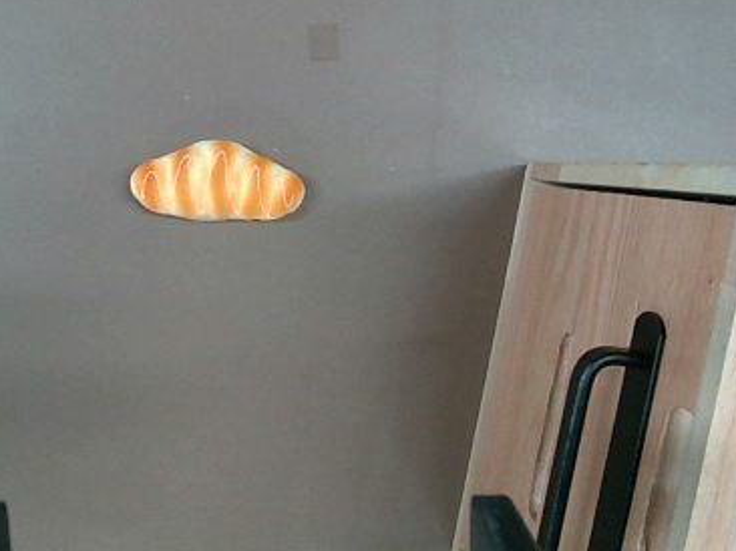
Point to the handle, then give the depth in inches.

(x=628, y=447), 16 inches

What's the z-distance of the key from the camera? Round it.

not in the image

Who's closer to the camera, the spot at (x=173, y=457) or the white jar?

not in view

